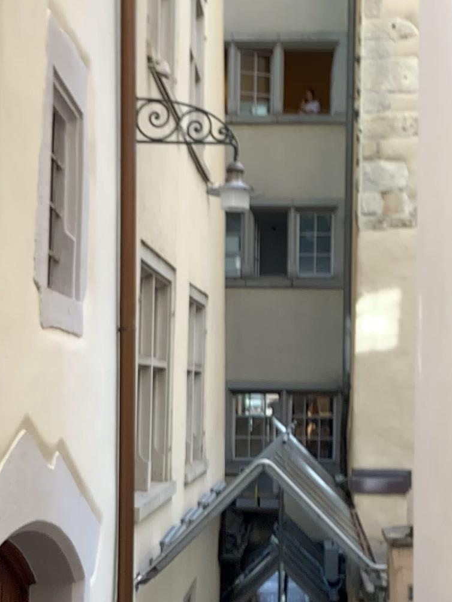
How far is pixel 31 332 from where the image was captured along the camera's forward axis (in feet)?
12.3

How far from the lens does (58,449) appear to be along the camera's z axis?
4.11m

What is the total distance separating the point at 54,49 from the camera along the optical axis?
407 centimetres

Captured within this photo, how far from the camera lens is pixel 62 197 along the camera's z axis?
167 inches

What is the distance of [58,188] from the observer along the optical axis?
418cm
